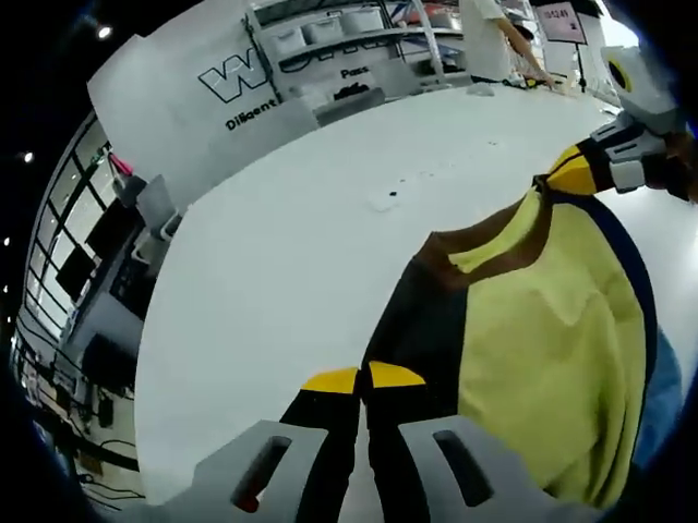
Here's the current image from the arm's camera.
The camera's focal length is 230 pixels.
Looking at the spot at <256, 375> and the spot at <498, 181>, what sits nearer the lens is the spot at <256, 375>.
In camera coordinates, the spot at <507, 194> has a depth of 22 centimeters.
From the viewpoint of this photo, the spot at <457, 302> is 15 centimeters away.
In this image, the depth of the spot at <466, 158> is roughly 30 centimeters.
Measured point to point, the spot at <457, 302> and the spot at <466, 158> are 26 centimeters apart.
